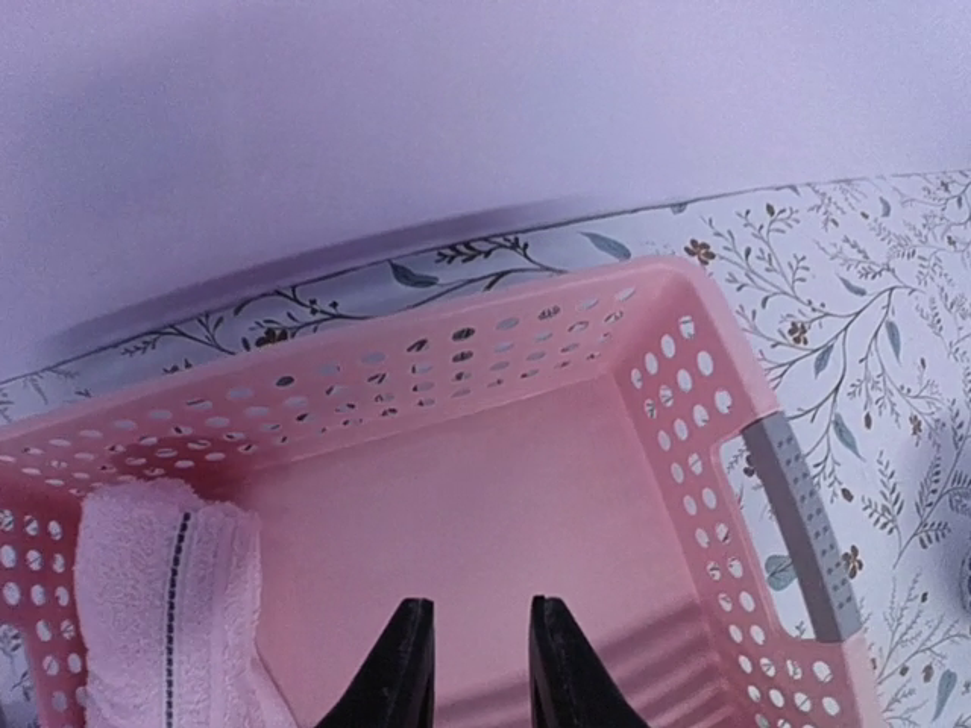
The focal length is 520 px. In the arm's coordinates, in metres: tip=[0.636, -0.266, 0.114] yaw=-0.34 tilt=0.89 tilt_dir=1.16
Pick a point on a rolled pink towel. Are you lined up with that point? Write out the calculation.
Rolled pink towel: pixel (160, 607)
Going straight down, the gripper lands at: (461, 601)
Offset right in the image ≈ -0.104 m
Offset up in the image ≈ -0.011 m
Image right, in the arm's axes = (cos(yaw), sin(yaw)) = (cos(-0.34), sin(-0.34)) = (0.943, -0.333)
Image up, in the arm's axes = (-sin(yaw), cos(yaw)) = (0.333, 0.943)
Move = offset right * image right + offset up * image up = -0.104 * (0.943, -0.333) + (-0.011) * (0.333, 0.943) = (-0.102, 0.024) m
Target = tip + move = (0.636, -0.266) + (-0.102, 0.024) = (0.534, -0.242) m
Length of the move = sqrt((-0.102)^2 + 0.024^2) = 0.105 m
Lined up (within 0.02 m)? 0.105 >= 0.02, so no
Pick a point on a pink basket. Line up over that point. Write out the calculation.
Pink basket: pixel (683, 440)
Going straight down, the gripper lands at: (461, 601)
Offset right in the image ≈ 0.084 m
Offset up in the image ≈ 0.058 m
Image right, in the arm's axes = (cos(yaw), sin(yaw)) = (cos(-0.34), sin(-0.34)) = (0.943, -0.333)
Image up, in the arm's axes = (-sin(yaw), cos(yaw)) = (0.333, 0.943)
Move = offset right * image right + offset up * image up = 0.084 * (0.943, -0.333) + 0.058 * (0.333, 0.943) = (0.099, 0.027) m
Target = tip + move = (0.636, -0.266) + (0.099, 0.027) = (0.735, -0.239) m
Length of the move = sqrt(0.099^2 + 0.027^2) = 0.103 m
Lined up already (within 0.02 m)? 0.103 >= 0.02, so no
